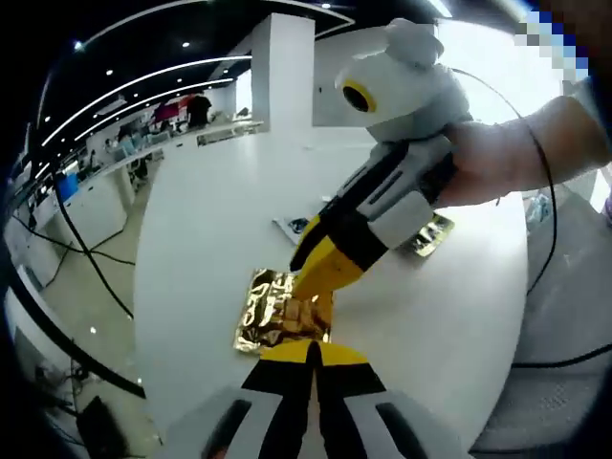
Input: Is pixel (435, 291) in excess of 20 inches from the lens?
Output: No.
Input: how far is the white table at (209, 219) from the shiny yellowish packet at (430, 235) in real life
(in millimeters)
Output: Roughly 282 millimeters.
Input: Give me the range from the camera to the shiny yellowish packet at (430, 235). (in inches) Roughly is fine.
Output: Roughly 8 inches.
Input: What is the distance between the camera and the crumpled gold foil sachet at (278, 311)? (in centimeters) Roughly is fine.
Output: Roughly 14 centimeters.
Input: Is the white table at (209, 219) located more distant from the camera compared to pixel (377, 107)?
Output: Yes.
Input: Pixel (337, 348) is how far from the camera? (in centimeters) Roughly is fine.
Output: Roughly 10 centimeters.
